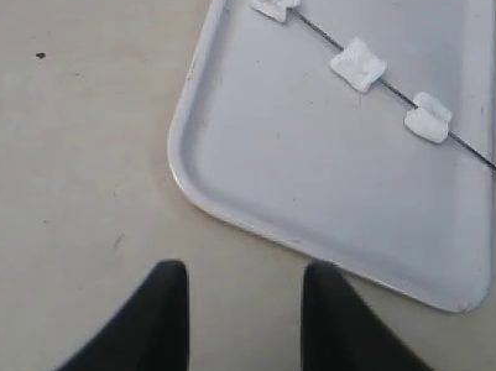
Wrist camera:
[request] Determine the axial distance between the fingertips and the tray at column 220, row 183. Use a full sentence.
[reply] Ignoring sideways offset, the tray at column 220, row 183 is ahead of the fingertips along the gripper's pointing direction by 16.5 centimetres.
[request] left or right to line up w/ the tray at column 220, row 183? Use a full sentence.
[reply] To center on the tray at column 220, row 183, the arm must translate left.
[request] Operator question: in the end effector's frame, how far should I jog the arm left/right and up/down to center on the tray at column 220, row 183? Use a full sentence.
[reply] The alignment correction needed for the tray at column 220, row 183 in the tool frame is 1.2 centimetres left and 4.9 centimetres down.
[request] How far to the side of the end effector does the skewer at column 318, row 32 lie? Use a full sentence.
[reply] Taken left-right from the claw, the skewer at column 318, row 32 is located 4.4 centimetres right.
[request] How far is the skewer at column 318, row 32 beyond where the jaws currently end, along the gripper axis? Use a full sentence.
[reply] The remaining forward travel before the fingers are even with the skewer at column 318, row 32 is 25.9 centimetres.
